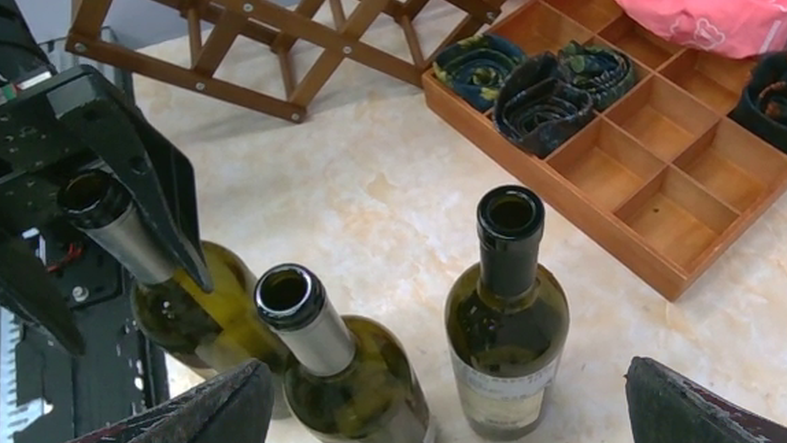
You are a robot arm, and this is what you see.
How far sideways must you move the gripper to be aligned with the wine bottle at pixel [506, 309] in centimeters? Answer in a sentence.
Centering the tool tip on the wine bottle at pixel [506, 309] calls for a sideways translation of 2.6cm to the right.
